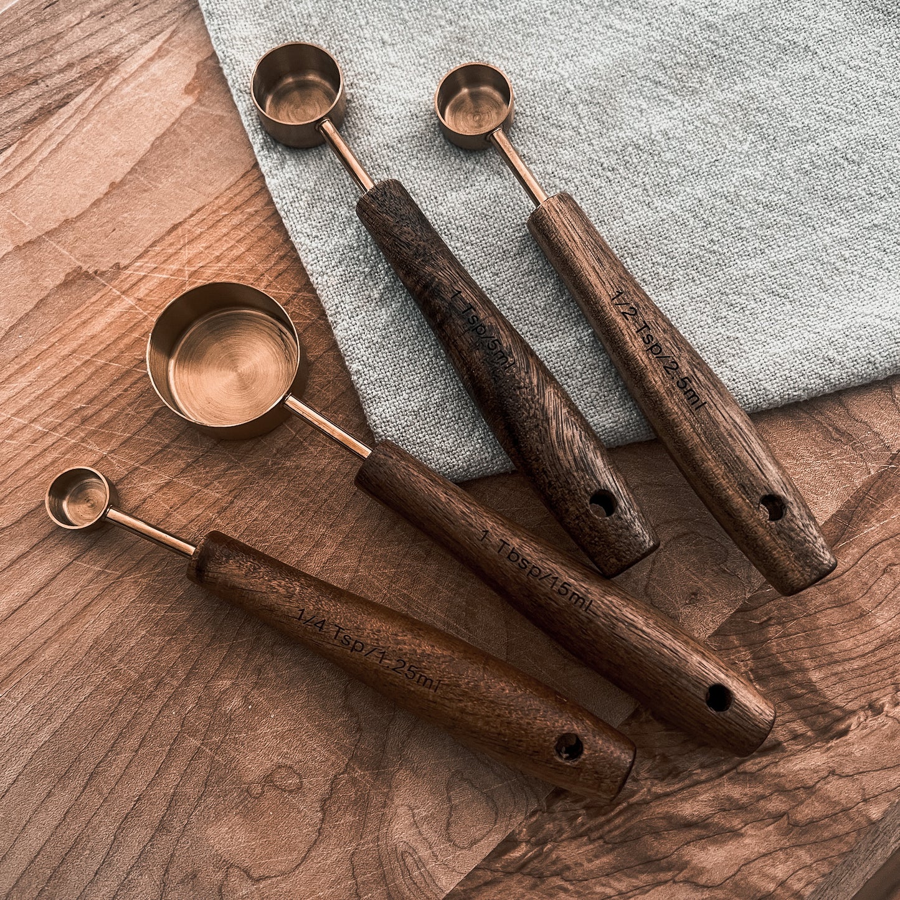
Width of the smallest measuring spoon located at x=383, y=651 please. ~0.018 m
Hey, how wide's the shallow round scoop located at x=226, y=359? ~0.037 m
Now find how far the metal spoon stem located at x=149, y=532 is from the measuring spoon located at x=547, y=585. ~0.096 m
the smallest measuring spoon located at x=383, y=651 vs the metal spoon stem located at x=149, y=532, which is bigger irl the smallest measuring spoon
